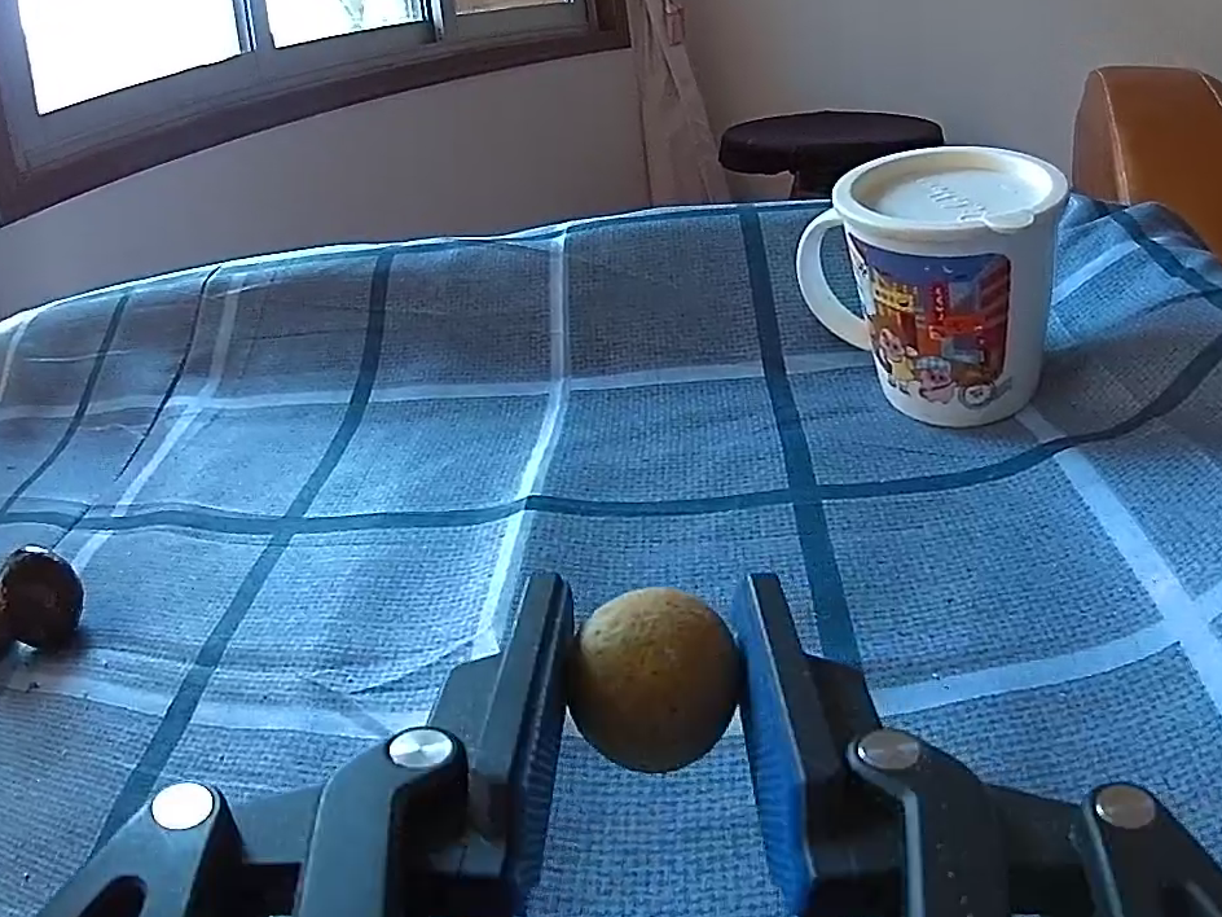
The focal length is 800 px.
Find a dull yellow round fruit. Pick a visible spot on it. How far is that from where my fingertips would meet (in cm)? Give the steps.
Where the fingertips would meet: pixel (650, 609), depth ≈ 12.9 cm
Dull yellow round fruit: pixel (653, 683), depth ≈ 10.1 cm
Forward = object depth - fingertip depth = 10.1 - 12.9 = -2.8 cm
Right of the fingertips ≈ 0.0 cm
Down from the fingertips ≈ 0.2 cm
Distance = sqrt(forward^2 + right^2 + down^2) = sqrt((-2.8)^2 + 0.0^2 + 0.2^2) = 2.8 cm
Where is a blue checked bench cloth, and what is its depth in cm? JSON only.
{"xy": [1221, 577], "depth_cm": 18.4}
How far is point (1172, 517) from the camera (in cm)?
21.5
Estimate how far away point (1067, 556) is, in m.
0.232
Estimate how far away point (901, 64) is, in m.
2.186
